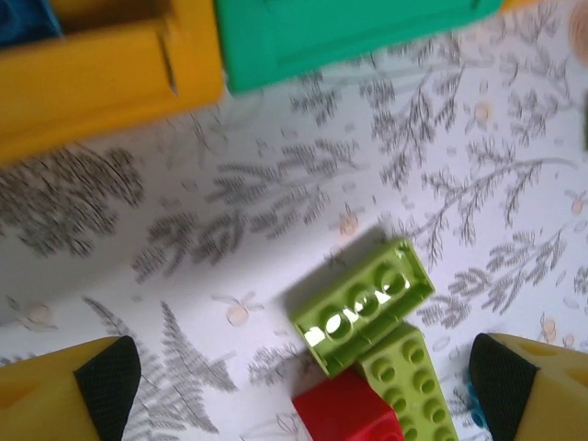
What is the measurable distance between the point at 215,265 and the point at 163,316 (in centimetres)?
2.9

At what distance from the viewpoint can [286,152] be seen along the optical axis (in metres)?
0.156

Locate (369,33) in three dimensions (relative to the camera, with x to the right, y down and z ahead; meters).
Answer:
(0.026, -0.067, 0.128)

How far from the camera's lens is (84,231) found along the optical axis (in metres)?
0.133

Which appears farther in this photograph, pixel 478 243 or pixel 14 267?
pixel 478 243

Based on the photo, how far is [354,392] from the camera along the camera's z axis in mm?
151

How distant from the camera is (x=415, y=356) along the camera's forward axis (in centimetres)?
15.8

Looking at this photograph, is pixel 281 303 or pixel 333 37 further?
pixel 281 303

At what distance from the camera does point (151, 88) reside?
0.106 meters

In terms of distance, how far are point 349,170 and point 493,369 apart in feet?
0.339

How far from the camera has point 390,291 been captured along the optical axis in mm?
166

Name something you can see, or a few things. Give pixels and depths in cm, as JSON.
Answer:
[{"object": "red brick", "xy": [344, 413], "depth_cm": 14.2}, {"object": "light green studded plastic brick", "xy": [365, 302], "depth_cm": 16.4}]

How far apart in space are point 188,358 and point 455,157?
0.159 metres

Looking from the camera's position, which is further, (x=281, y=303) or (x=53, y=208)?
(x=281, y=303)

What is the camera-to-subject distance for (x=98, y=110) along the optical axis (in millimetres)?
104

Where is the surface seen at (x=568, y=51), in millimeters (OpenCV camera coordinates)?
(156, -98, 205)

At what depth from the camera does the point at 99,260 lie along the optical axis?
0.136 metres

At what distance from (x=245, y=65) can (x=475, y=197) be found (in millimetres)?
140
